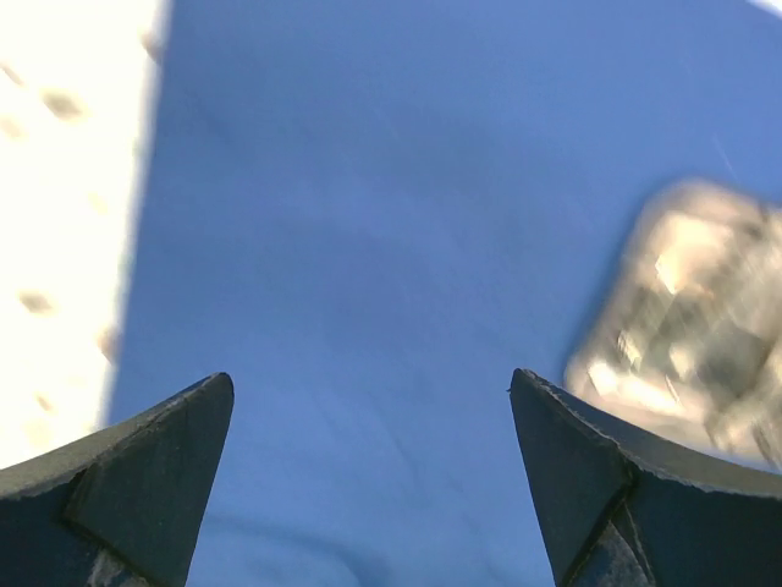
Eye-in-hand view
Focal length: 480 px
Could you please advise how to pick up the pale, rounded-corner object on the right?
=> Grip its rim gently
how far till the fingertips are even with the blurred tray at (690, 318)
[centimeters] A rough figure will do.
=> 11 cm
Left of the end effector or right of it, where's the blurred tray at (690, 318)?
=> right
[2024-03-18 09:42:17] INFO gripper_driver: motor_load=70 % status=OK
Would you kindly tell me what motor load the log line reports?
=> The log line reports a motor load of 70 %.
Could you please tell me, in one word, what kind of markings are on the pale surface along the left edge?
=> Spots
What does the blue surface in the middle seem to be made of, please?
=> Fabric or cloth
